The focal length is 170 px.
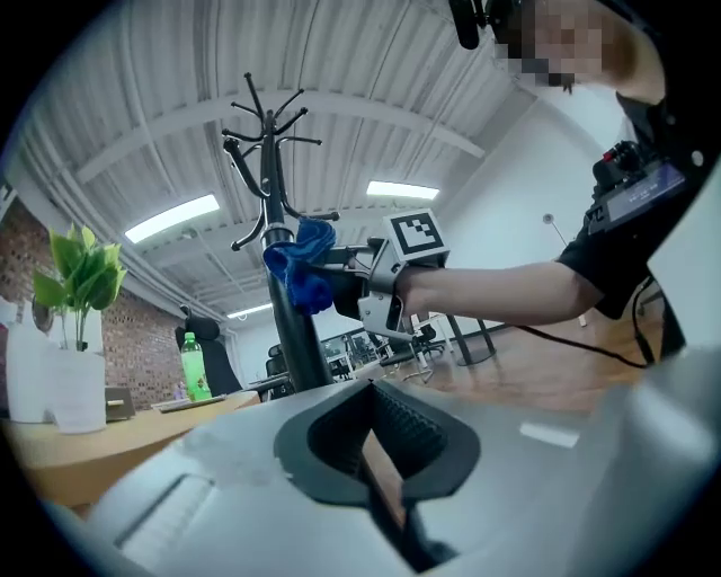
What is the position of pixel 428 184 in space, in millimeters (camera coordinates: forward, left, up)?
(2860, -1188, 2155)

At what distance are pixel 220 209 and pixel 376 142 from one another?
7.573 ft

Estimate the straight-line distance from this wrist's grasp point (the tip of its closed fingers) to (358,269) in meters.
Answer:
0.122

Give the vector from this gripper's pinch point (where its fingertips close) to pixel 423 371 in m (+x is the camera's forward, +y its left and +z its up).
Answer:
(2.512, -0.916, -1.238)

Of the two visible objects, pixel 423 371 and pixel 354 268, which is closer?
pixel 354 268

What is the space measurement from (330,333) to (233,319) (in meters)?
2.938

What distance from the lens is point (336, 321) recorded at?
210.89 inches

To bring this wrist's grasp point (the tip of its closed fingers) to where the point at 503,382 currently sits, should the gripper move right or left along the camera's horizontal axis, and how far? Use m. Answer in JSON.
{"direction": "right", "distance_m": 1.194}

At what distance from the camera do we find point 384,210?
10.156 feet

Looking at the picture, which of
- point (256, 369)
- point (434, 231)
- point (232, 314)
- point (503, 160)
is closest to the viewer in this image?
point (434, 231)

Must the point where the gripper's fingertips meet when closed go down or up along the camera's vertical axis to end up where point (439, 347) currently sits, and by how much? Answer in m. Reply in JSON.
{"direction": "down", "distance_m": 1.253}

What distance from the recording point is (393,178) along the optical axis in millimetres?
2519

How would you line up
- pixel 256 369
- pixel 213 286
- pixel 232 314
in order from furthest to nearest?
1. pixel 256 369
2. pixel 232 314
3. pixel 213 286

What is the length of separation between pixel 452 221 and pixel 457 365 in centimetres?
272.6

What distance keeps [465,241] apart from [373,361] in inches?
176.47

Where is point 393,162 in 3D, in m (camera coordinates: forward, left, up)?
(2.206, -0.399, 2.030)

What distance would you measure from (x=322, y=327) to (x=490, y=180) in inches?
215.63

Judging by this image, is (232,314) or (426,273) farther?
(232,314)

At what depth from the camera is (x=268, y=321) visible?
15.469 ft

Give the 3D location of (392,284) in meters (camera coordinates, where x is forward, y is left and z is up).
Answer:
(0.179, -0.027, 0.010)

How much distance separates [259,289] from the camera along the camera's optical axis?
11.324ft

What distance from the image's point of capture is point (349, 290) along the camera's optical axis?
222mm

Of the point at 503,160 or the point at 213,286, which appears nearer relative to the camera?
the point at 503,160

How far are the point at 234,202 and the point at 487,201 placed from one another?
3.914 meters

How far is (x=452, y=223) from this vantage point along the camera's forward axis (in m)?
3.125

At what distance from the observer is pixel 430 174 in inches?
103.26

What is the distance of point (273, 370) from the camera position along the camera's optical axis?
7.574ft
